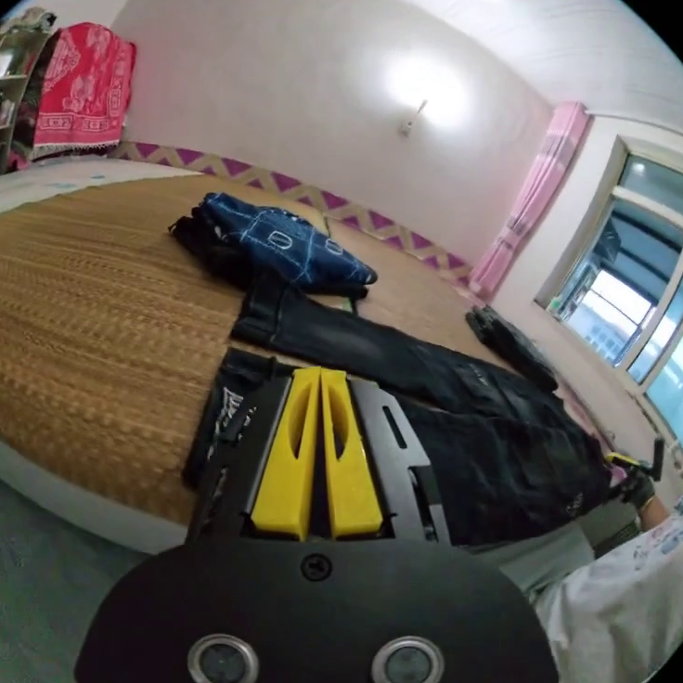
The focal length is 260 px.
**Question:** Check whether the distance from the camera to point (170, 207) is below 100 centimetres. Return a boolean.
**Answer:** true

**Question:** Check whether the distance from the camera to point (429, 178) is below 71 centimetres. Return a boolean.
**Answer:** false

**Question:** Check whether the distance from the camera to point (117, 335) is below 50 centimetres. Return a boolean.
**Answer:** true

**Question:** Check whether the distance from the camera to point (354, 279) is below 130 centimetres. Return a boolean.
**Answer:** true

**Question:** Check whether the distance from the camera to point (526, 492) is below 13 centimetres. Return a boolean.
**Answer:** false

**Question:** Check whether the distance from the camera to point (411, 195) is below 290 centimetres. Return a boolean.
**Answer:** true

